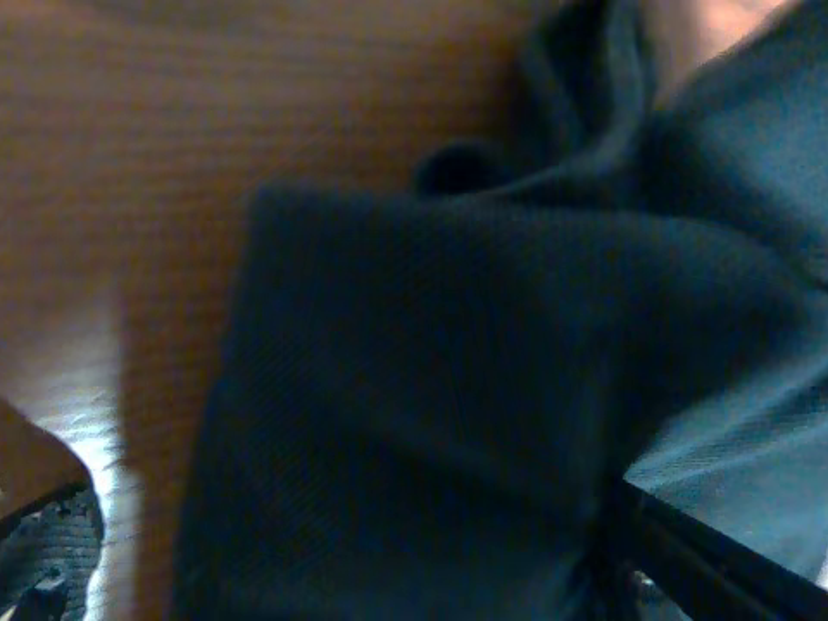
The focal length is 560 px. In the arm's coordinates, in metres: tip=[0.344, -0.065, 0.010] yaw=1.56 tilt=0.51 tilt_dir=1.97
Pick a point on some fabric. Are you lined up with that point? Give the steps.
Fabric: pixel (570, 321)
Spot straight below the gripper: (332, 504)
Gap right in the image ≈ 0.040 m
Gap up in the image ≈ 0.031 m
Image right, in the arm's axes = (cos(yaw), sin(yaw)) = (cos(1.56), sin(1.56)) = (0.011, 1.000)
Image up, in the arm's axes = (-sin(yaw), cos(yaw)) = (-1.000, 0.011)
Move = gap right * image right + gap up * image up = 0.040 * (0.011, 1.000) + 0.031 * (-1.000, 0.011) = (-0.031, 0.040) m
New position = tip + move = (0.344, -0.065) + (-0.031, 0.040) = (0.313, -0.025) m
Distance to move = sqrt((-0.031)^2 + 0.040^2) = 0.051 m
Lined up (within 0.02 m)? 0.051 >= 0.02, so no
